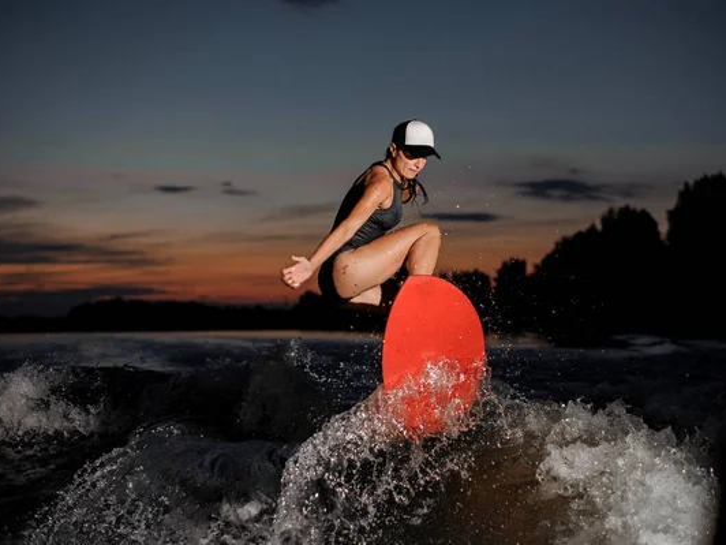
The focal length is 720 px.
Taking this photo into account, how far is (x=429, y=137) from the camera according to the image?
4.47 metres

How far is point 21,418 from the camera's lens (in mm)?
6747

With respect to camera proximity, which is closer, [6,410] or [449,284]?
[449,284]

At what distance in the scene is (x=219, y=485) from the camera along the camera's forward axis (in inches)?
165

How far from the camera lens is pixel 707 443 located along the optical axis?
140 inches

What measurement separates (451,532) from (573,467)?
0.70 m

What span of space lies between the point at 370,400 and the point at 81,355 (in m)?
6.88

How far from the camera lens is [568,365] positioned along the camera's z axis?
33.2 feet

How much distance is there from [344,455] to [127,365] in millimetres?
5986

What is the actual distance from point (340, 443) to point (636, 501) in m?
1.59

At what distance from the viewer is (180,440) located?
5.19 m

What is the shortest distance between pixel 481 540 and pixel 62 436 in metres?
4.44

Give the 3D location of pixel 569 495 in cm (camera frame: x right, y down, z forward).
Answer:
(100, 107, 348)

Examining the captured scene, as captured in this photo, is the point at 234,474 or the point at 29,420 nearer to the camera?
the point at 234,474

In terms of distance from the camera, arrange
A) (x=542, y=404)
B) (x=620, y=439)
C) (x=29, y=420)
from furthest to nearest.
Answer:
(x=29, y=420) → (x=542, y=404) → (x=620, y=439)

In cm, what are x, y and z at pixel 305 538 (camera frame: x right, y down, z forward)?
(-29, 134, 363)

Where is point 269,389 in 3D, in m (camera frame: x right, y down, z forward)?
(-0.91, 1.14, 6.98)

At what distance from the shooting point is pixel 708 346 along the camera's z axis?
1295 centimetres

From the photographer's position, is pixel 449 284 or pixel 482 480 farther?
pixel 449 284

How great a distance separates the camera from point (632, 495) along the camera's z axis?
3370 millimetres

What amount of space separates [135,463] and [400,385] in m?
1.78

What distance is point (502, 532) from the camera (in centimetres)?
335

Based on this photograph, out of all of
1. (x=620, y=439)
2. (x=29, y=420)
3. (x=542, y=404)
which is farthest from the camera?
(x=29, y=420)
